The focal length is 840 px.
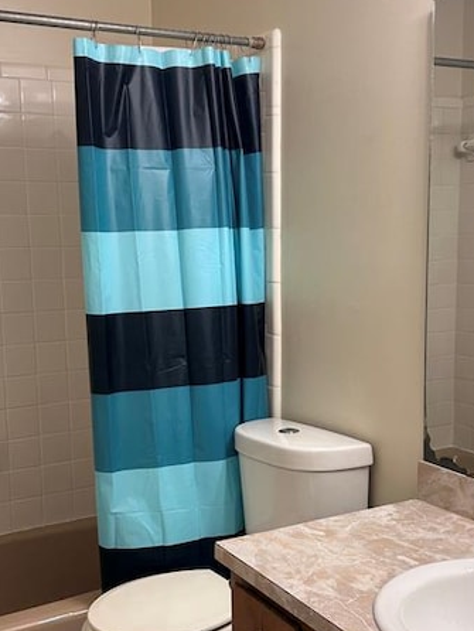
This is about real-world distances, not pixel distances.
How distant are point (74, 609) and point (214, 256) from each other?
3.55ft

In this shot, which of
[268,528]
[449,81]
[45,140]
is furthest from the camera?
[45,140]

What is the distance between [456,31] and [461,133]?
218 mm

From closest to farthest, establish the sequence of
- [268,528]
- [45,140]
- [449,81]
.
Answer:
[449,81] < [268,528] < [45,140]

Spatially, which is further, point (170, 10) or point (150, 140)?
point (170, 10)

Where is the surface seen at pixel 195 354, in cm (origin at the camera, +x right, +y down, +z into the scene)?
(-12, 11, 237)

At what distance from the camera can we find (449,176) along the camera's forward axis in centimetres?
188

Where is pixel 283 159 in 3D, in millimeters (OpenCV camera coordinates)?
(136, -453, 2461)

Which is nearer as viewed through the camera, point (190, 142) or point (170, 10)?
point (190, 142)

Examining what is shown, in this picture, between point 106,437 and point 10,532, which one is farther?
point 10,532

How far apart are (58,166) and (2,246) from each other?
1.18ft

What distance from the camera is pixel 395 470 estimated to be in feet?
6.85

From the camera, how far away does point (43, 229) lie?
3054 millimetres

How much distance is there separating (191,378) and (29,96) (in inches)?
50.8

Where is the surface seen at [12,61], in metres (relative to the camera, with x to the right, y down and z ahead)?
(-0.79, -0.89, 2.98)

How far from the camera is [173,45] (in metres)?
2.99

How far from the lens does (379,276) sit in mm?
2114

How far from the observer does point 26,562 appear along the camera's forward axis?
119 inches

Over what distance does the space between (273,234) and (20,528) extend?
1.49 meters

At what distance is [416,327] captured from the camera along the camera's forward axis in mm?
2013

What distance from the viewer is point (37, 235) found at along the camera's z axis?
305 cm

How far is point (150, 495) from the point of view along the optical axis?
2342 millimetres

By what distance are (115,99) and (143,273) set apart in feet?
1.52
